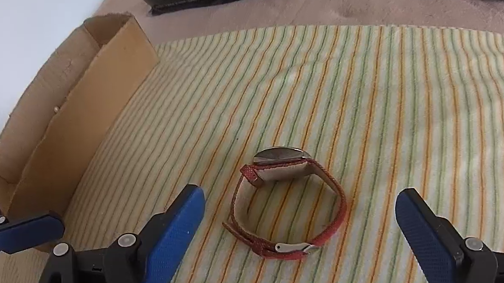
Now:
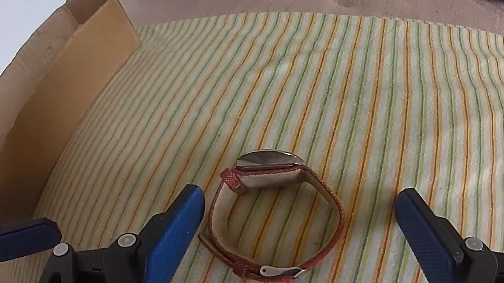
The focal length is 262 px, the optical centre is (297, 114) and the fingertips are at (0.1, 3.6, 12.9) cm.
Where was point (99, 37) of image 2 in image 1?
[120, 55]
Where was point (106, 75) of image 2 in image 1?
[129, 90]
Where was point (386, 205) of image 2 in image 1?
[383, 192]
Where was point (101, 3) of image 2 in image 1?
[120, 24]
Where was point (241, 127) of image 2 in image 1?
[257, 131]
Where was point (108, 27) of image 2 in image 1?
[128, 46]
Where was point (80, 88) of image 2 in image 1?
[106, 103]
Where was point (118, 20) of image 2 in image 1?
[137, 39]
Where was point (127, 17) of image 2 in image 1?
[145, 36]
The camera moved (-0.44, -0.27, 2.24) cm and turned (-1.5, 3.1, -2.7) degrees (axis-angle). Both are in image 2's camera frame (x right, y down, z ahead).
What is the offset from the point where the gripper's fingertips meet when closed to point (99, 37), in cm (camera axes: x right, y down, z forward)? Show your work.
In image 1: (120, 55)
Lens distortion: too large to triangulate
Depth ≈ 17.0 cm
Right of the camera ≈ -17.1 cm
Down from the camera ≈ -6.7 cm
Offset = (right, down, depth) - fingertips = (-17.1, -6.7, 17.0) - (0.1, 3.6, 12.9) = (-17.2, -10.3, 4.1) cm
Would the fingertips close on that exact spot? no
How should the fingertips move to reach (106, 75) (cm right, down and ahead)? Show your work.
In image 1: (129, 90)
Lens distortion: too large to triangulate
Depth ≈ 19.3 cm
Right of the camera ≈ -17.6 cm
Down from the camera ≈ -3.6 cm
Offset = (right, down, depth) - fingertips = (-17.6, -3.6, 19.3) - (0.1, 3.6, 12.9) = (-17.7, -7.2, 6.4) cm
Would the fingertips close on that exact spot? no
